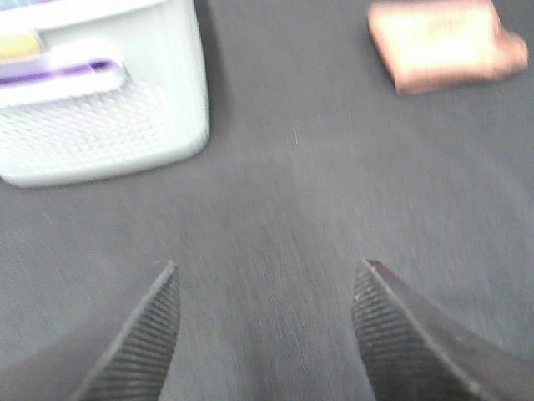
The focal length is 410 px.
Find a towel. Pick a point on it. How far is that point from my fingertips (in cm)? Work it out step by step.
Where the fingertips would meet: pixel (265, 290), depth ≈ 12.1 cm
Towel: pixel (446, 43), depth ≈ 51.5 cm
Forward = object depth − fingertip depth = 51.5 − 12.1 = 39.4 cm
Right of the fingertips ≈ 22.5 cm
Down from the fingertips ≈ -20.3 cm
Distance = √(forward² + right² + down²) = √(39.4² + 22.5² + (-20.3)²) = 49.7 cm
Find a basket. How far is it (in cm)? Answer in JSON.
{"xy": [104, 100], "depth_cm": 36.7}
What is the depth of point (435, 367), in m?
0.07
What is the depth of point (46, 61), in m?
0.32
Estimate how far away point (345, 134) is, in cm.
47.9
